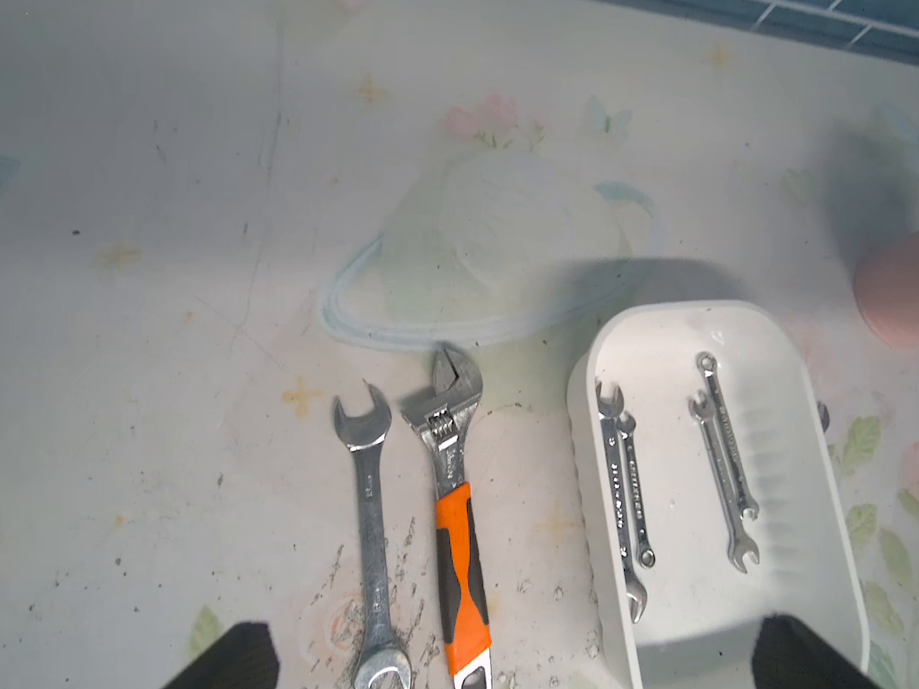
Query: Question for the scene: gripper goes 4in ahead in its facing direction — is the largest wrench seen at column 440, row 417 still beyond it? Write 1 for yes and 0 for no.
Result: 1
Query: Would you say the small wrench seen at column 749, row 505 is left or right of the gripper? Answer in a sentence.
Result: With respect to the fingers, the small wrench seen at column 749, row 505 is located on the right.
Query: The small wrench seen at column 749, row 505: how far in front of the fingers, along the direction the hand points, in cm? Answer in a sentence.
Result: Counting only the direction the gripper points, the small wrench seen at column 749, row 505 is ahead of the jaw tips by 22.5cm.
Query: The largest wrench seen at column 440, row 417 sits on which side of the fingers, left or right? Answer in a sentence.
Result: Relative to my fingers, the largest wrench seen at column 440, row 417 is on my left.
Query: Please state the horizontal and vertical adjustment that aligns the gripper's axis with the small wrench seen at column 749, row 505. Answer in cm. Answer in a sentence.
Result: Aligning the claw with the small wrench seen at column 749, row 505 in the gripper frame takes 17.7cm right and 19.2cm down.
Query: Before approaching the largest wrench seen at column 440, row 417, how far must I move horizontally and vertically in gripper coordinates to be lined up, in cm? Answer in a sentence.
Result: The alignment correction needed for the largest wrench seen at column 440, row 417 in gripper coordinates is 4.7cm left and 10.7cm down.
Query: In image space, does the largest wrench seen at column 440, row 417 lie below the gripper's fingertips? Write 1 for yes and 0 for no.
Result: 0.
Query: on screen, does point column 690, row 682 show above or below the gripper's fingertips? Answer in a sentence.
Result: Point column 690, row 682 appears below the gripper's fingertips in the image.
